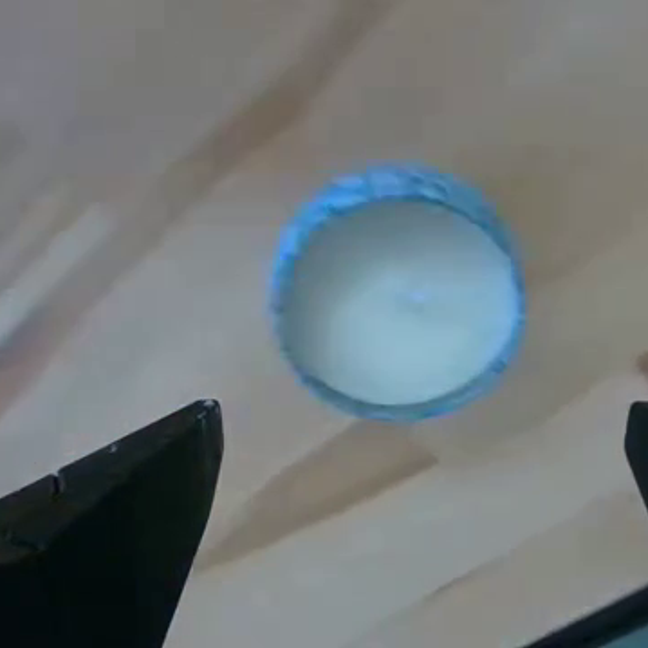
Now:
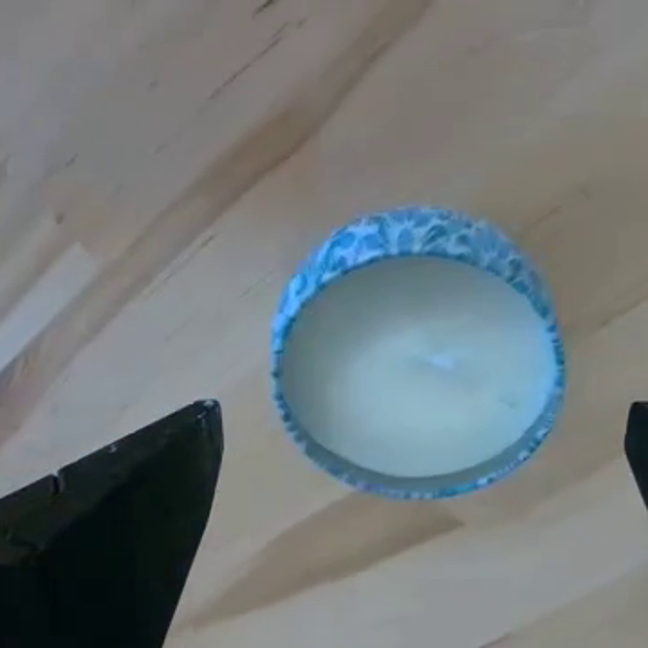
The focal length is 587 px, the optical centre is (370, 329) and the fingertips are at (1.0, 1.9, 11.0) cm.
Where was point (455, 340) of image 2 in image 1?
[429, 276]
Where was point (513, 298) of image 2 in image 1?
[478, 236]
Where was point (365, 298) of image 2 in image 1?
[353, 240]
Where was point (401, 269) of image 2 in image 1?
[384, 212]
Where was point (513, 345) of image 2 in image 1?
[480, 282]
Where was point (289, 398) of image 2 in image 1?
[288, 332]
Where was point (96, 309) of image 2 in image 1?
[104, 268]
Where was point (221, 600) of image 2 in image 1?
[225, 540]
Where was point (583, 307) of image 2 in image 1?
[543, 256]
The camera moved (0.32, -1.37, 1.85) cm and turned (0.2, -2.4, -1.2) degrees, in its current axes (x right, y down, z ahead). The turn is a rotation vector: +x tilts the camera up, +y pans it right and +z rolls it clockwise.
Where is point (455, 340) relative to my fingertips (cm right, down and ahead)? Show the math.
In image 1: (429, 276)
Lens distortion: small
Without the rotation = (429, 276) rotated by (-0.2, 2.4, 1.2) degrees = (455, 279)
Parallax in y = 279 - 340 = -61 px
Pixels from centre = 279 - 329 = -50 px
Depth = (focal length × move down - pixels from centre × move ahead) / parallax = (587 × (-1.37) - (-50) × 1.85) / (-61) = (-804.19 - (-92.5)) / (-61) = -711.69 / (-61) = 11.7 cm
Right of the camera = (x - centre x) × depth / focal length = (455 - 370) × 11.7 / 587 = 1.7 cm
Down from the camera = (y - centre y) × depth / focal length = (340 - 329) × 11.7 / 587 = 0.2 cm
Offset = (right, down, depth) - fingertips = (1.7, 0.2, 11.7) - (1.0, 1.9, 11.0) = (0.7, -1.7, 0.7) cm
Between the fingers? maybe
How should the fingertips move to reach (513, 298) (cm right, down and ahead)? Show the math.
In image 1: (478, 236)
Lens distortion: small
Without the rotation = (478, 236) rotated by (-0.2, 2.4, 1.2) degrees = (505, 240)
Parallax in y = 240 - 298 = -58 px
Pixels from centre = 240 - 329 = -89 px
Depth = (focal length × move down - pixels from centre × move ahead) / parallax = (587 × (-1.37) - (-89) × 1.85) / (-58) = (-804.19 - (-164.65)) / (-58) = -639.54 / (-58) = 11.0 cm
Right of the camera = (x - centre x) × depth / focal length = (513 - 370) × 11.0 / 587 = 2.7 cm
Down from the camera = (y - centre y) × depth / focal length = (298 - 329) × 11.0 / 587 = -0.6 cm
Offset = (right, down, depth) - fingertips = (2.7, -0.6, 11.0) - (1.0, 1.9, 11.0) = (1.7, -2.5, 0.0) cm
Between the fingers? no
